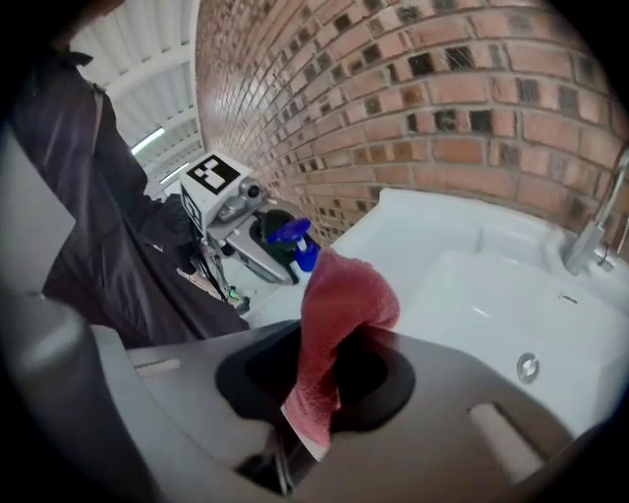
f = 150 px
Looking at this photo, what's the depth of the cloth at pixel (338, 308)? Give it in m.
Answer: 0.076
the spot at (318, 177) vs the spot at (416, 326), which is further away
Answer: spot at (318, 177)
Need to know the nearer one: the spot at (378, 156) or the spot at (309, 349).
Answer: spot at (309, 349)
Find the real distance, not the image one, between the spot at (416, 326) and the cloth at pixel (338, 308). Give it in m.
Answer: 0.194
